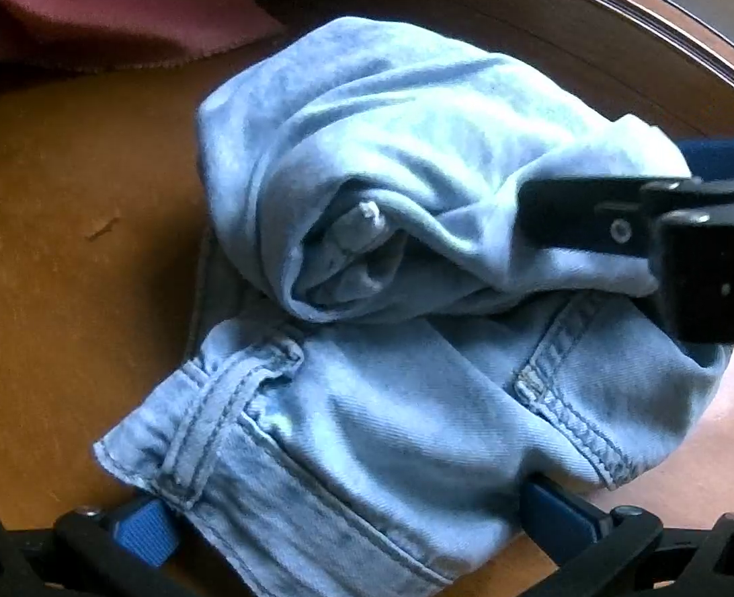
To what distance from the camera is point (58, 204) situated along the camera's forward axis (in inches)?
7.91

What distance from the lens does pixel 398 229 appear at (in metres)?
0.116

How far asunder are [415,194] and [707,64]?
0.927ft

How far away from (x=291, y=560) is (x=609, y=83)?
0.324 meters

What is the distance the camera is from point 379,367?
130mm

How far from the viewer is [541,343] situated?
130mm

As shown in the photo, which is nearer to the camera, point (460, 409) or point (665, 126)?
point (460, 409)

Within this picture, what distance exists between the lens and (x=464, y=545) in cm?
12.1

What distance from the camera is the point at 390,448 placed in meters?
0.123

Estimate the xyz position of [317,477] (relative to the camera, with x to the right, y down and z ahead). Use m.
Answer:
(-0.012, 0.045, 0.120)

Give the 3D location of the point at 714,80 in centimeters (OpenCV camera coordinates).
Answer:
(22.6, -15.0, 24.6)

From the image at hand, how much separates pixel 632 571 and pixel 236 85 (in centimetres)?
16.3

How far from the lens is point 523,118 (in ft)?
0.426

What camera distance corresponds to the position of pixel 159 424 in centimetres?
11.8

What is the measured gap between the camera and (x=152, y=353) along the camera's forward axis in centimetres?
17.0

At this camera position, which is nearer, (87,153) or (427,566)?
(427,566)

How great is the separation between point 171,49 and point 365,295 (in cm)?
24.8

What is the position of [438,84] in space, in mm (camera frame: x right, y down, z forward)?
(21, -63, 135)

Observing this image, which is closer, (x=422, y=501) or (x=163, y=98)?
(x=422, y=501)

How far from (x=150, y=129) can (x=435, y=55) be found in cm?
16.6

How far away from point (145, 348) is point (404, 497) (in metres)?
0.109
